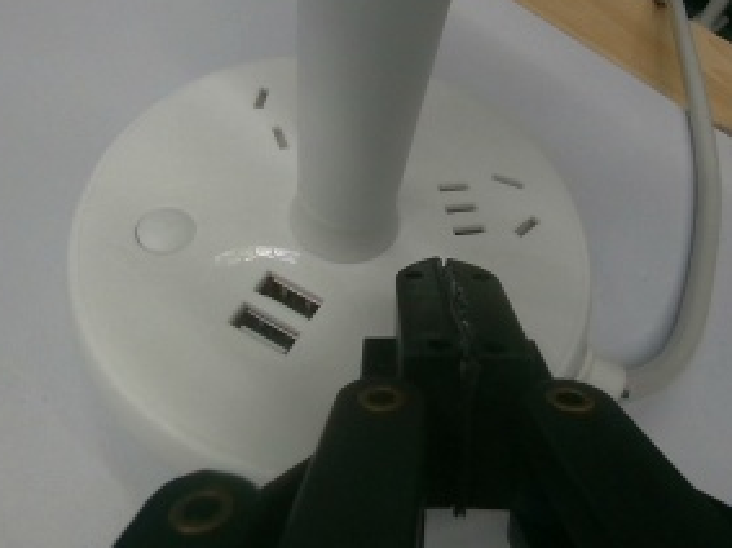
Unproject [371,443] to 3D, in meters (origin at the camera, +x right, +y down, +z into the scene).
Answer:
(0.001, 0.019, 0.064)

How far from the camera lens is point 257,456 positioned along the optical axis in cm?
9.9

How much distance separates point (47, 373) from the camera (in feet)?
0.43

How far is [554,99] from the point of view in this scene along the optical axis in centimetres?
20.5

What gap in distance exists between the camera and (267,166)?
0.13m

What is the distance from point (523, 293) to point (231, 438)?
0.07 meters

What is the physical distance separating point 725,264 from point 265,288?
14.8 cm

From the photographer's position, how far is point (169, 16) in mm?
203

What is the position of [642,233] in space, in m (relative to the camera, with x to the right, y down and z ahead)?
(0.089, -0.013, 0.177)

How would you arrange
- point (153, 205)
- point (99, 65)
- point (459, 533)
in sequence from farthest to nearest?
point (99, 65)
point (153, 205)
point (459, 533)

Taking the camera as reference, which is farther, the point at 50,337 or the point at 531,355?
the point at 50,337

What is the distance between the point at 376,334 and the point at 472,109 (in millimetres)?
74

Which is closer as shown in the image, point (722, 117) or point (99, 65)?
point (99, 65)

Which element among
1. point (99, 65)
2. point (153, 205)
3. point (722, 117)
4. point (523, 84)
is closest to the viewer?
point (153, 205)

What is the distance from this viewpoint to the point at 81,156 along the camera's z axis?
6.53 inches

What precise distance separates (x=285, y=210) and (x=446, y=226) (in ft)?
0.12

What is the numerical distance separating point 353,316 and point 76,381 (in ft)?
0.23

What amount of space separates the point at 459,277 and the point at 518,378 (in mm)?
26

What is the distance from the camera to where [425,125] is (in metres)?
0.15

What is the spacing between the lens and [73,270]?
0.11 meters

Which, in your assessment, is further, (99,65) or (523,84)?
(523,84)

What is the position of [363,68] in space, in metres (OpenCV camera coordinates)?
(0.000, -0.026, 0.071)

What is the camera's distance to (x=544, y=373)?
0.257 ft
